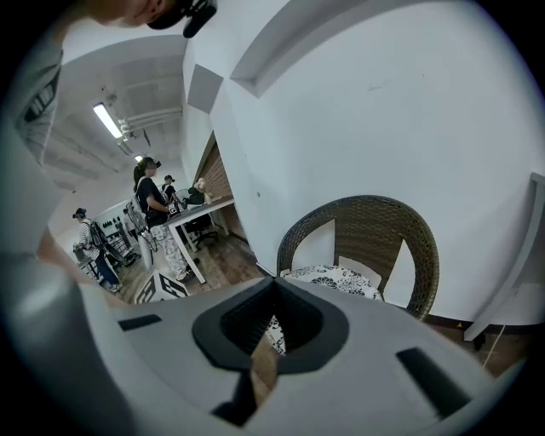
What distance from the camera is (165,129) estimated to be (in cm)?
250.1

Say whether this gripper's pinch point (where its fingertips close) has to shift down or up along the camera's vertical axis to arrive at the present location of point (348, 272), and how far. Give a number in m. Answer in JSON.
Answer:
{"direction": "down", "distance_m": 0.188}

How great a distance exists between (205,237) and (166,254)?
1.201 meters

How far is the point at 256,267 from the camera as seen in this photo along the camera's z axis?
1277 mm

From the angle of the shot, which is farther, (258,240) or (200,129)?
(200,129)

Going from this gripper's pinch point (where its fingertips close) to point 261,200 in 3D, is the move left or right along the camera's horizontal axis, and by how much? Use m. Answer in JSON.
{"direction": "left", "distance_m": 0.065}

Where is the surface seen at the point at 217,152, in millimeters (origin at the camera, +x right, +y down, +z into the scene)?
(-710, -766, 1457)

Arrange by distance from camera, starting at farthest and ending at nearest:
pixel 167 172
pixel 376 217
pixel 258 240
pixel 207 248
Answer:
pixel 167 172 → pixel 207 248 → pixel 258 240 → pixel 376 217

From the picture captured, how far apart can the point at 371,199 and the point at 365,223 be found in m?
0.088

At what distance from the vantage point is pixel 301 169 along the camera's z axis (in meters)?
0.620

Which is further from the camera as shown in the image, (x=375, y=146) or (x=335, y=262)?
(x=335, y=262)

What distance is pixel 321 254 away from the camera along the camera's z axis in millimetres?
672

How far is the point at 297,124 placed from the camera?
0.527 meters

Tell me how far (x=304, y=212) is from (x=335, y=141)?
1.297 feet

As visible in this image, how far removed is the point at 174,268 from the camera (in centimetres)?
123.0

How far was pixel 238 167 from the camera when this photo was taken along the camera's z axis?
0.751 meters

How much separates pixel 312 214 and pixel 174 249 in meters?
1.506

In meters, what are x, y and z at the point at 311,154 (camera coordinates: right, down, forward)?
(0.169, -0.270, 0.544)

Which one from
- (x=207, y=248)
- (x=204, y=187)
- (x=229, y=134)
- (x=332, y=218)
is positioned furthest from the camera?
(x=207, y=248)

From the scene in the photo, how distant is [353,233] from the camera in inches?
17.90

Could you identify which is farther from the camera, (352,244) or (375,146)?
(352,244)

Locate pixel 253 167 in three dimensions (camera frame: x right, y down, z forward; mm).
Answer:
(-110, -246, 656)

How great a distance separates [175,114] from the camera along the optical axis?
6.269 feet

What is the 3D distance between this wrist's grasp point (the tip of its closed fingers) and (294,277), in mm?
452

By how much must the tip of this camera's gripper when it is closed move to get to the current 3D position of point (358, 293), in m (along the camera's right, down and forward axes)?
(0.296, 0.222, 0.249)

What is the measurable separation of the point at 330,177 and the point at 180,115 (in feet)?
10.922

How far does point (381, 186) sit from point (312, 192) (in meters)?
0.314
